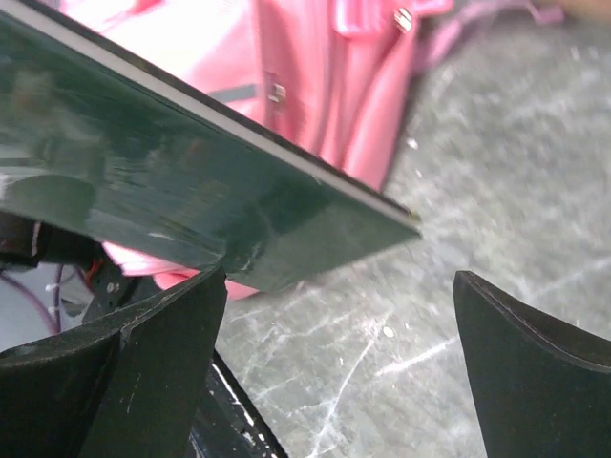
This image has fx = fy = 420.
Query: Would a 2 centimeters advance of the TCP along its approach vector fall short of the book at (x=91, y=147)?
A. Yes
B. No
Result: A. Yes
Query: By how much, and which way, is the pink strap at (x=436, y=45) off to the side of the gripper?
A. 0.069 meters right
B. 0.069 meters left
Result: A. 0.069 meters right
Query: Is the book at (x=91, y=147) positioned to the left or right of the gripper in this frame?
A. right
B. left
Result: B. left
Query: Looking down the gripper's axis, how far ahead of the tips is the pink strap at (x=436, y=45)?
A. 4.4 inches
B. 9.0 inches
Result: B. 9.0 inches
